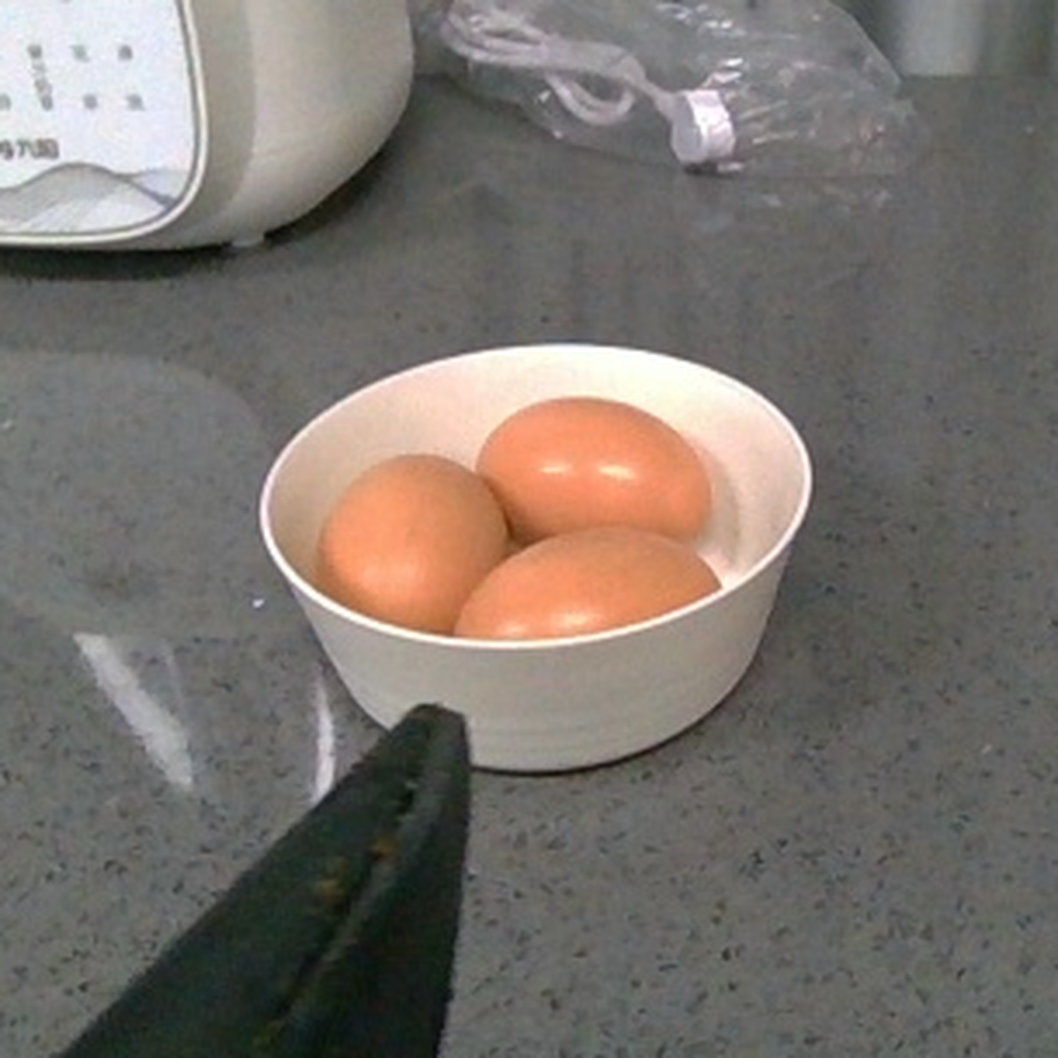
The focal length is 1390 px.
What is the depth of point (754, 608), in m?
0.277
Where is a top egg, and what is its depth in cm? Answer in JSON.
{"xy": [570, 466], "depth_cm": 31.5}
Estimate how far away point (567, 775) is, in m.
0.285
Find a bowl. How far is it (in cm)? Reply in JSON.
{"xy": [581, 702], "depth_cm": 26.3}
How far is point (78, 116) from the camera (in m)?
0.451
